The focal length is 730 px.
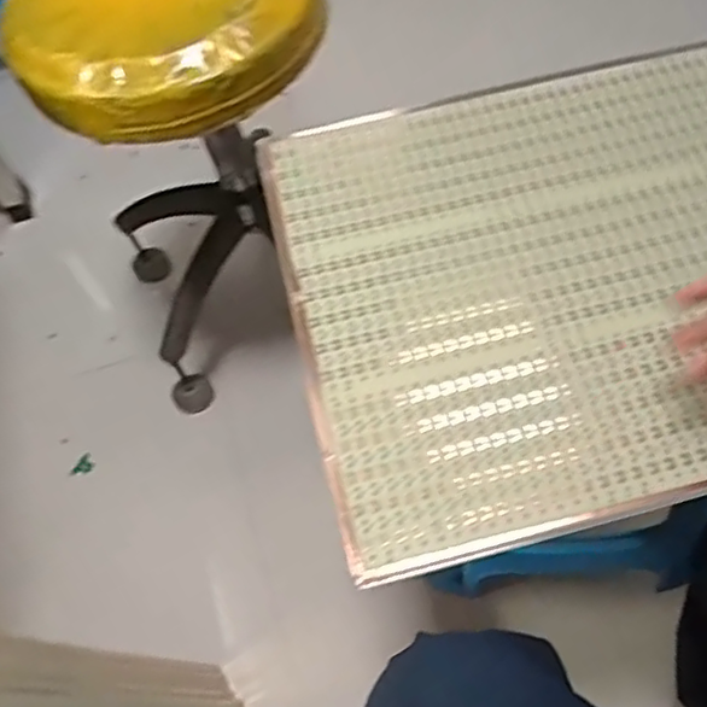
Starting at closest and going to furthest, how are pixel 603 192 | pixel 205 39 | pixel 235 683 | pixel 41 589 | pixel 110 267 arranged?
pixel 603 192, pixel 205 39, pixel 235 683, pixel 41 589, pixel 110 267

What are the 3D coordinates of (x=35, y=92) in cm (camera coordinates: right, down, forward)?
(-29.7, -23.8, 83.8)

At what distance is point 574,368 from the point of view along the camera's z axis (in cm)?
50.0

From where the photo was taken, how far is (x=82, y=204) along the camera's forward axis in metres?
1.467

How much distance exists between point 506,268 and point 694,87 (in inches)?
10.07

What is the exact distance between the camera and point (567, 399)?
19.17 inches

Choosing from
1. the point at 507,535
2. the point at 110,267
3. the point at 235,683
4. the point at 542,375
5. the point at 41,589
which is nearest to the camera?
the point at 507,535

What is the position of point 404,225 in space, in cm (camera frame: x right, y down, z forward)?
(4.5, -9.5, 60.7)

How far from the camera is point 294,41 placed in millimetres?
817

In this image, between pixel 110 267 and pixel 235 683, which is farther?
pixel 110 267

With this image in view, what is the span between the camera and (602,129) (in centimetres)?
63.5

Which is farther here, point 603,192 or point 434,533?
point 603,192

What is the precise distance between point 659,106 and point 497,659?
486 mm

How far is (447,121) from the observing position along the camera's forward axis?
0.668 m

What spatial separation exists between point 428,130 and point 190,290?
47.8cm

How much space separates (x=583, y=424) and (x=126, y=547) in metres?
0.739

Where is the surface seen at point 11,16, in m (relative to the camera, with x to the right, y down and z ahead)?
(-0.322, -0.313, 0.866)

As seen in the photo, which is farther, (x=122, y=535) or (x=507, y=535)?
(x=122, y=535)

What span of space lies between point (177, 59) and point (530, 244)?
15.37 inches

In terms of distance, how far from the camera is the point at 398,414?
1.652 ft

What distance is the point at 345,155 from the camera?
0.660 m

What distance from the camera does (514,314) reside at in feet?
1.754

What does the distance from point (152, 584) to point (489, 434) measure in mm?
656
